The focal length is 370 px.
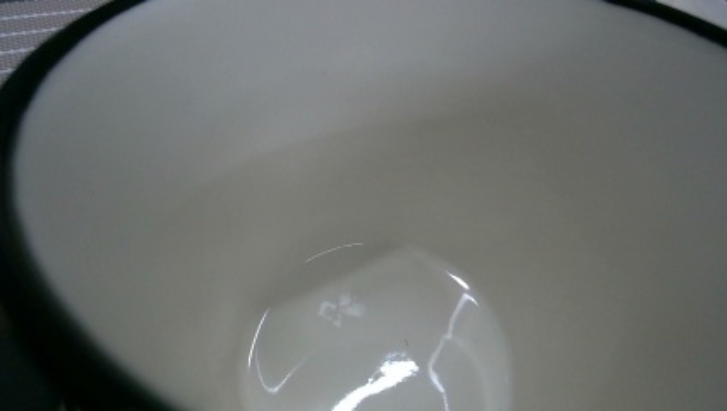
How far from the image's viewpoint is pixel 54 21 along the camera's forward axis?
18.8 centimetres
